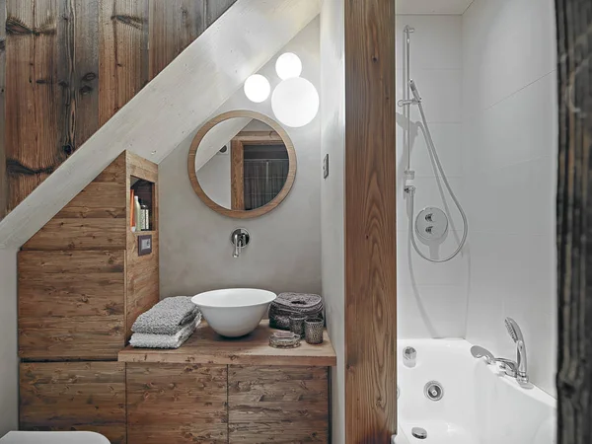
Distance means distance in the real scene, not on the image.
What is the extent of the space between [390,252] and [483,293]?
108 cm

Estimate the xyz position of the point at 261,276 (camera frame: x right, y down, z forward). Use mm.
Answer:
(-212, 341, 2395)

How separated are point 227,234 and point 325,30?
4.21 feet

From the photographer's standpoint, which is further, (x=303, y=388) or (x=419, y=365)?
(x=419, y=365)

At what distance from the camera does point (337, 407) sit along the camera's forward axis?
1.51 m

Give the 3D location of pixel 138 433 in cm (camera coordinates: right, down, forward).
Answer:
(-73, 98, 178)

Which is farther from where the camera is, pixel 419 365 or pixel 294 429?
pixel 419 365

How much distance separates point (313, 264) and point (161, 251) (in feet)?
3.11

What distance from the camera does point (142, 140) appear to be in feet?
6.26

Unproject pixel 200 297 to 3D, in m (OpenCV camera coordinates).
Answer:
(-0.50, 0.40, 2.04)

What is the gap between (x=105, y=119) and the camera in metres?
1.45

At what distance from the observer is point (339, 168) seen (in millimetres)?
1445

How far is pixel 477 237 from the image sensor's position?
6.95 ft

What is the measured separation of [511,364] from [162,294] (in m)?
1.92

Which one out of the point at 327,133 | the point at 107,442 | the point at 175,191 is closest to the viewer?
the point at 107,442

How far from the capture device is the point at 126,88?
145cm

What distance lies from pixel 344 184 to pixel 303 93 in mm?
1118

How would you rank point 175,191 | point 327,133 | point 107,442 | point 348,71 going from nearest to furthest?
point 348,71, point 107,442, point 327,133, point 175,191

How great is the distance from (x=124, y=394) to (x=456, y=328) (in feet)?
5.88

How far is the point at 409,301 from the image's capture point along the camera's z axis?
7.33 feet

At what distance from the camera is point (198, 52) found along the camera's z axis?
158 centimetres

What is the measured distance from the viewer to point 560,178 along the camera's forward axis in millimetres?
205
